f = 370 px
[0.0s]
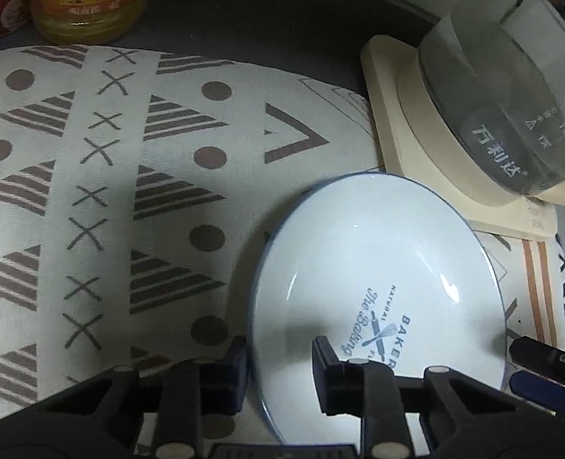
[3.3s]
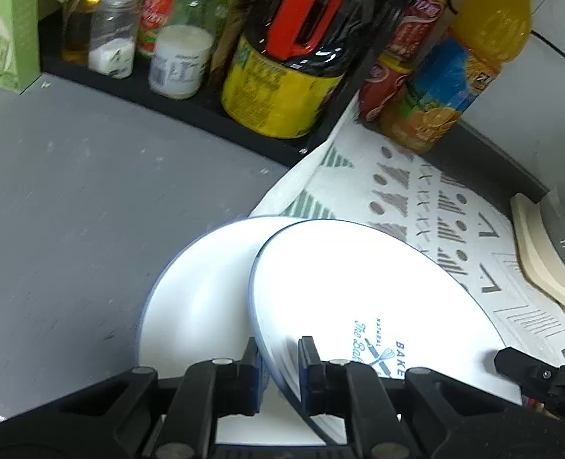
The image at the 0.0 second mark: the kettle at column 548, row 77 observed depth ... 14 centimetres
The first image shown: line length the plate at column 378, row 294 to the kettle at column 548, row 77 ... 16 centimetres
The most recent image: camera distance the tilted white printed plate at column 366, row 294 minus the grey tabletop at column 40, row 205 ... -5 centimetres
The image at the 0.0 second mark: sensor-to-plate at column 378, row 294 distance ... 20 centimetres
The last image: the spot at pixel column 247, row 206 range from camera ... 31 centimetres
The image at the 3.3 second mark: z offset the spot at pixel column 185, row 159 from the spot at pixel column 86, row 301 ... 9 centimetres
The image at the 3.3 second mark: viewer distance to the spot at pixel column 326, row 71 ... 28 centimetres
